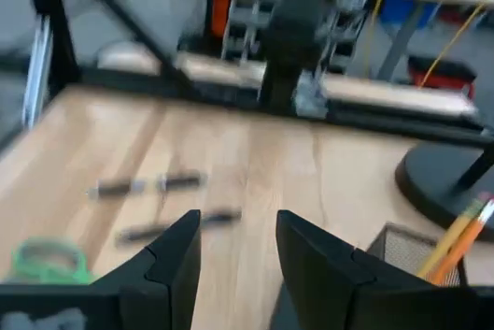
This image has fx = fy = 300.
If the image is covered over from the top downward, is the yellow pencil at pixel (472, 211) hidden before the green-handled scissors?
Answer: Yes.
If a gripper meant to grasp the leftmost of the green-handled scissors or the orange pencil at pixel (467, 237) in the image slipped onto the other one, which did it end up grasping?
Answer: The orange pencil.
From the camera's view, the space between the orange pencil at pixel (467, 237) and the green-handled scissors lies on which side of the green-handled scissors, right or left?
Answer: Right.
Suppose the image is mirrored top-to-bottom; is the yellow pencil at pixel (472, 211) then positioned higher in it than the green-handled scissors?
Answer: No.
